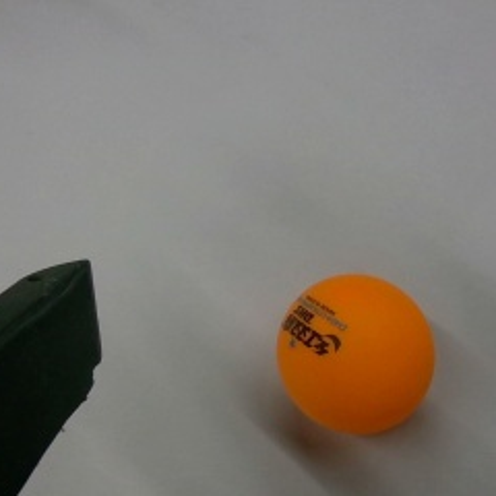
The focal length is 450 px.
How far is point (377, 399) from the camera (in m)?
0.100
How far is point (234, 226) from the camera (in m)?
0.159
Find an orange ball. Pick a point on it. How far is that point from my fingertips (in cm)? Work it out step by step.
Where the fingertips would meet: pixel (311, 281), depth ≈ 11.2 cm
Orange ball: pixel (356, 352), depth ≈ 9.8 cm
Forward = object depth − fingertip depth = 9.8 − 11.2 = -1.4 cm
Right of the fingertips ≈ 0.9 cm
Down from the fingertips ≈ 1.4 cm
Total distance = √(forward² + right² + down²) = √((-1.4)² + 0.9² + 1.4²) = 2.2 cm
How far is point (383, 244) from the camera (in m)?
0.153
